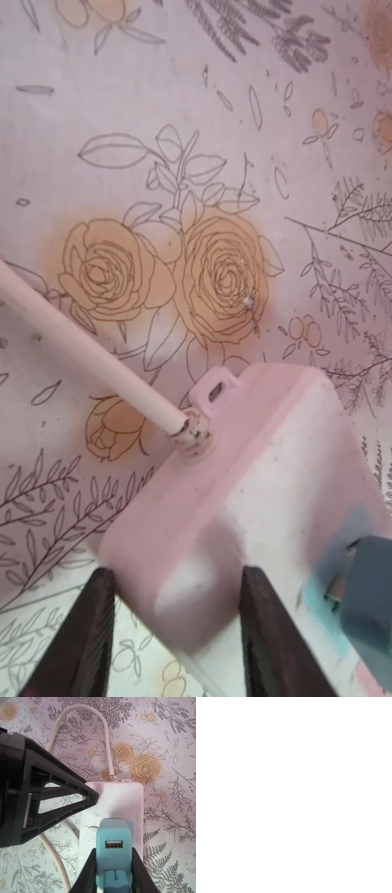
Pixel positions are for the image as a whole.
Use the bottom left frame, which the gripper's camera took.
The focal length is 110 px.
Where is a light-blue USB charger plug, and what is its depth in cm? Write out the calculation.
Position in the image: (113, 839)
Opposite edges: (96, 855), (132, 855)
Size in the image = 132 - 96 = 36 px
Real size ≈ 2.5 cm
Distance = focal length · real size / size in the image = 110 · 2.5 / 36 = 7.6 cm
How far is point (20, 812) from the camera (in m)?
0.074
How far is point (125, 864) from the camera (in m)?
0.076
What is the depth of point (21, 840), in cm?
8.4
